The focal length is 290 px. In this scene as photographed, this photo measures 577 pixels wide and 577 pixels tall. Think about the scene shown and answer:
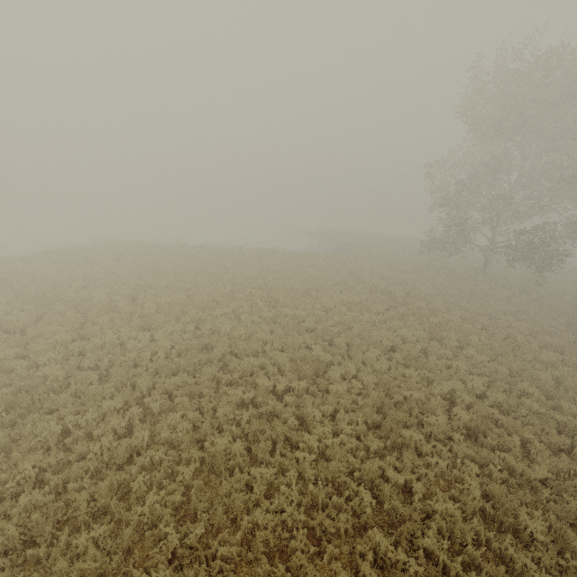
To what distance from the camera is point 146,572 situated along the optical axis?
524 centimetres

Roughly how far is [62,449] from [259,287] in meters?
12.7

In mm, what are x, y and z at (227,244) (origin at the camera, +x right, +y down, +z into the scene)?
(-6592, -4736, 31250)

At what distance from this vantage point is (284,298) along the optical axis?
54.3 ft

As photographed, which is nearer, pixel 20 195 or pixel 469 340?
pixel 469 340

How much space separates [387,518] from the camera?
21.4 feet

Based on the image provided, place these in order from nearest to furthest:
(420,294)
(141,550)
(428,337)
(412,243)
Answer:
1. (141,550)
2. (428,337)
3. (420,294)
4. (412,243)

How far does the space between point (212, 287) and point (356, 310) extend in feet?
28.3

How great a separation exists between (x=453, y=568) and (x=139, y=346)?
432 inches

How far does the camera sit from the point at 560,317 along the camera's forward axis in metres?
18.4

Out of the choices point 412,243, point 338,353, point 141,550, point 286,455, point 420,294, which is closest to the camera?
point 141,550

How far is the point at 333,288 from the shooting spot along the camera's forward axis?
1948 centimetres

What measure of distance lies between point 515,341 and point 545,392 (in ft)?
14.3

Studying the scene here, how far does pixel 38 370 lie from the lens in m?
9.92

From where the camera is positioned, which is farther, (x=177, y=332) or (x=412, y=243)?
(x=412, y=243)

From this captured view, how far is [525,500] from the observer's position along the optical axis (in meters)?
7.25

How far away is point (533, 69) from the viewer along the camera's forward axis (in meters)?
20.0

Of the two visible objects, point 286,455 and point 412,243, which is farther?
point 412,243

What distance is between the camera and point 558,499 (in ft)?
23.7

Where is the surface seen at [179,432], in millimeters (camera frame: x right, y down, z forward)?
(-2977, 3941, 7906)

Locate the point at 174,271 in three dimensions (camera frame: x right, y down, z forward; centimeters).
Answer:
(-773, -113, 1956)
